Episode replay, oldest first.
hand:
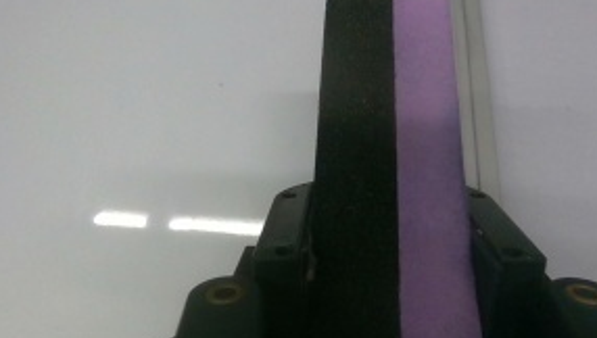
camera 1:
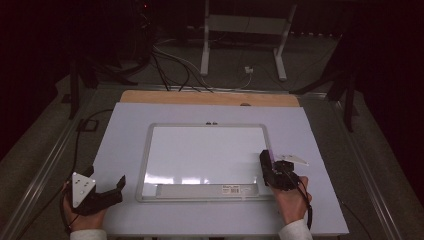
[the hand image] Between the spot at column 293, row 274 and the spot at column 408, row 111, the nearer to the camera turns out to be the spot at column 293, row 274.
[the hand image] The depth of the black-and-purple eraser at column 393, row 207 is 8.6 centimeters.
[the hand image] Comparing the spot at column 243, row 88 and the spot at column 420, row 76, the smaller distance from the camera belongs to the spot at column 420, row 76.
